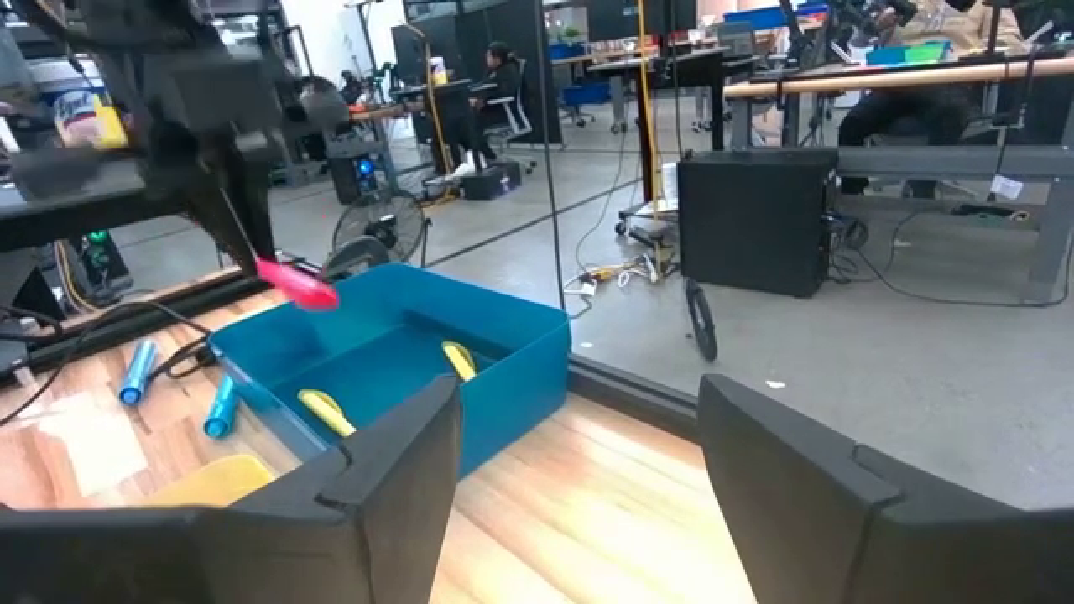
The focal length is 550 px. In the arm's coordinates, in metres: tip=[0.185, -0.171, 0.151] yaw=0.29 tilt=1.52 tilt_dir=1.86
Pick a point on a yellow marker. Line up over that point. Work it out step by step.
Yellow marker: pixel (314, 400)
Where the gripper would land: below the image
Gap right in the image ≈ -0.203 m
Gap up in the image ≈ 0.272 m
Image right, in the arm's axes = (cos(yaw), sin(yaw)) = (cos(0.29), sin(0.29)) = (0.958, 0.286)
Image up, in the arm's axes = (-sin(yaw), cos(yaw)) = (-0.286, 0.958)
Move = gap right · image right + gap up · image up = -0.203 · (0.958, 0.286) + 0.272 · (-0.286, 0.958) = (-0.272, 0.203) m
New position = tip + move = (0.185, -0.171) + (-0.272, 0.203) = (-0.087, 0.032) m
Distance to move = √((-0.272)² + 0.203²) = 0.339 m
Lined up already (within 0.02 m)? 0.339 ≥ 0.02, so no
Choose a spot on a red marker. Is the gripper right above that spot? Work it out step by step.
Red marker: pixel (296, 291)
Where the gripper would land: below the image
Gap right in the image ≈ -0.152 m
Gap up in the image ≈ 0.200 m
Image right, in the arm's axes = (cos(yaw), sin(yaw)) = (cos(0.29), sin(0.29)) = (0.958, 0.286)
Image up, in the arm's axes = (-sin(yaw), cos(yaw)) = (-0.286, 0.958)
Move = gap right · image right + gap up · image up = -0.152 · (0.958, 0.286) + 0.200 · (-0.286, 0.958) = (-0.203, 0.148) m
New position = tip + move = (0.185, -0.171) + (-0.203, 0.148) = (-0.018, -0.023) m
Distance to move = √((-0.203)² + 0.148²) = 0.251 m
Lined up (within 0.02 m)? 0.251 ≥ 0.02, so no
